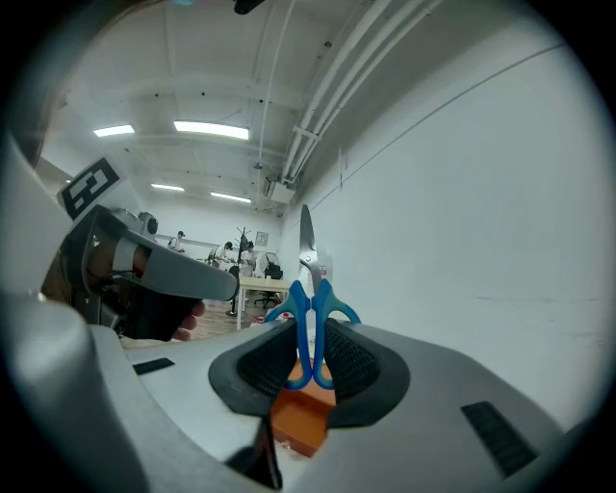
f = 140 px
**How far back from the lens is the blue handles @ 321,306? Measure in centimetres. Round it.**
~11 cm

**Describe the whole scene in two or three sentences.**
A gripper with black textured fingers holds a pair of blue-handled scissors upright in a white room, with an orange object below them. On the left is another grey and black device with fingertips showing beside it. In the background are a table, a few people, bright ceiling lights and pipes running along the ceiling.

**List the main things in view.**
Scissors, gripper, hand, table, people, ceiling lights, pipes, white wall

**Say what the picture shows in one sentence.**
A fisheye view shows a gripper holding scissors with blue handles in a white-walled room where people are working in the background.

